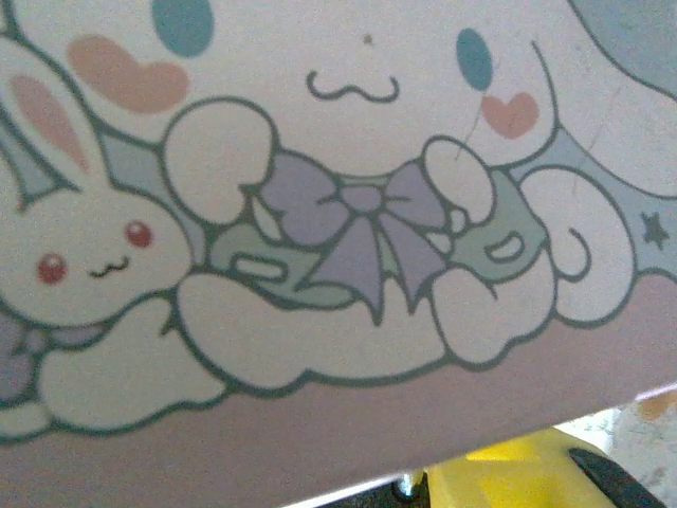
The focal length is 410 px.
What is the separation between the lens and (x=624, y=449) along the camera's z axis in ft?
0.910

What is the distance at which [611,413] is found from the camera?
10.31 inches

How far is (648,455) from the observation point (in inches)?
11.50
